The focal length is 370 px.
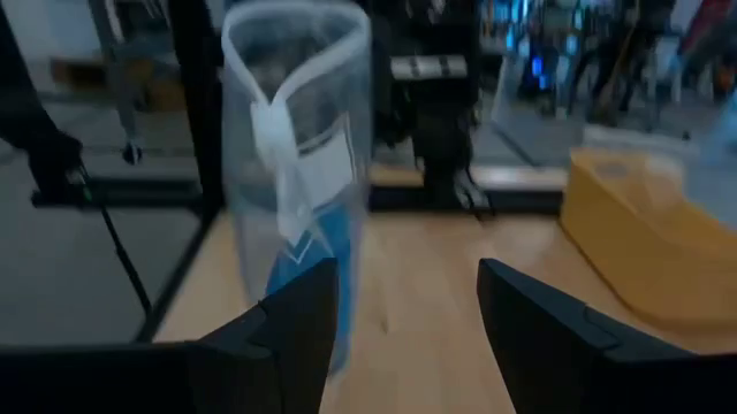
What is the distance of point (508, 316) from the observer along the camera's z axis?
0.085m

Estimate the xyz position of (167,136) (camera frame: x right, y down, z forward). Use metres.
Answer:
(-1.579, -0.560, 2.854)

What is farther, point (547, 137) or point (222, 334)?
point (547, 137)

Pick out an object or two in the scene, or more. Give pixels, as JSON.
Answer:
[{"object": "bag", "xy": [297, 137]}, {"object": "bright blue bandage", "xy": [302, 270]}]

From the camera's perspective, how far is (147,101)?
327.3cm

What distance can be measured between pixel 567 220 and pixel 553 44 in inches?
164.18

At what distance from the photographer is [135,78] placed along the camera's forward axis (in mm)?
2527

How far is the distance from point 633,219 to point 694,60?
12.935 feet

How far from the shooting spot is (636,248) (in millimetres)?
435

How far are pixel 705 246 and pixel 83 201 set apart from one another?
0.923m

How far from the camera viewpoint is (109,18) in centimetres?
211.7

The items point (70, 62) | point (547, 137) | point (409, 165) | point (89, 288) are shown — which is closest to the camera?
point (409, 165)

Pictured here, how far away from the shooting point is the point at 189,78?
489 mm

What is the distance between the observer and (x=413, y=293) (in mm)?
465

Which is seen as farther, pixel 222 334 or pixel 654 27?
pixel 654 27

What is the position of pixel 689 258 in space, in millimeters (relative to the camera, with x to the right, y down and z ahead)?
(329, 51, 382)

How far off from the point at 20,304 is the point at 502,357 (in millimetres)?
1822

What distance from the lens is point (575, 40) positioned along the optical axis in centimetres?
385.6
